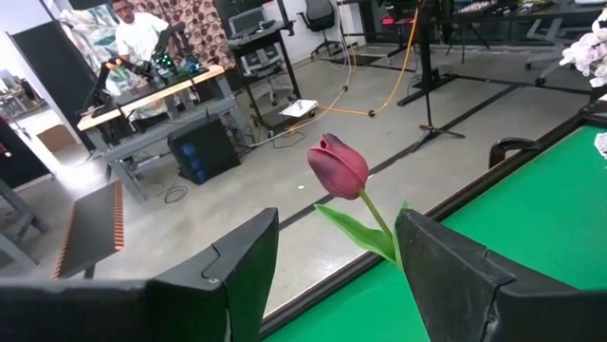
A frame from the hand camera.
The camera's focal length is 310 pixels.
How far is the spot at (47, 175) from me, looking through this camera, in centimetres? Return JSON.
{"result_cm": 404.2}
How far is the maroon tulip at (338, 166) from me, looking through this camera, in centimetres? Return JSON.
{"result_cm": 20.1}
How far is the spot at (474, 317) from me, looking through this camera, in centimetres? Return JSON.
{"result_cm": 6.3}
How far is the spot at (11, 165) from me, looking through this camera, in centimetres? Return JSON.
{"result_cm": 379.9}
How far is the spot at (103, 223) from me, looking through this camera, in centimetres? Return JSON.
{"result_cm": 256.2}
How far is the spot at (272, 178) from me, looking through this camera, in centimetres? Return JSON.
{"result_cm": 236.6}
